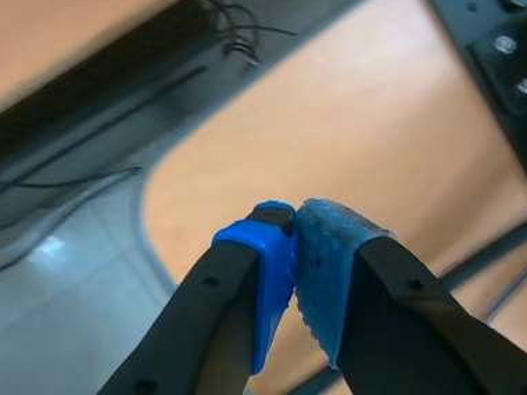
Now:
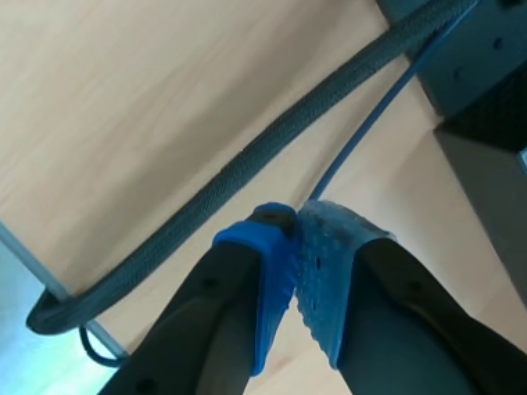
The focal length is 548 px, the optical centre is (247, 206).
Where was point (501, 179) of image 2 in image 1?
out of view
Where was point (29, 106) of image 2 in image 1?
hidden
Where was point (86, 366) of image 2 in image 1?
out of view
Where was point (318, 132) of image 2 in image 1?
[473, 286]
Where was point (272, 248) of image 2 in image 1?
on the gripper
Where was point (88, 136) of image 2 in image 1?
hidden
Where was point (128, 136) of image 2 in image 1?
hidden
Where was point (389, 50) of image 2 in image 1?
out of view
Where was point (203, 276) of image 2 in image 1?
on the gripper
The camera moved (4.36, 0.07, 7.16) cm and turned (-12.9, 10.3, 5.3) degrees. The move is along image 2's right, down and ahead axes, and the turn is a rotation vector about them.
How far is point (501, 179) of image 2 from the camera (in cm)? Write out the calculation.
Match in image 1: out of view, so can't triangulate
Depth by eye ~ 30.0 cm
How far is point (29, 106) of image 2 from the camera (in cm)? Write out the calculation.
Match in image 1: hidden, so can't triangulate
Depth by eye ~ 28.1 cm
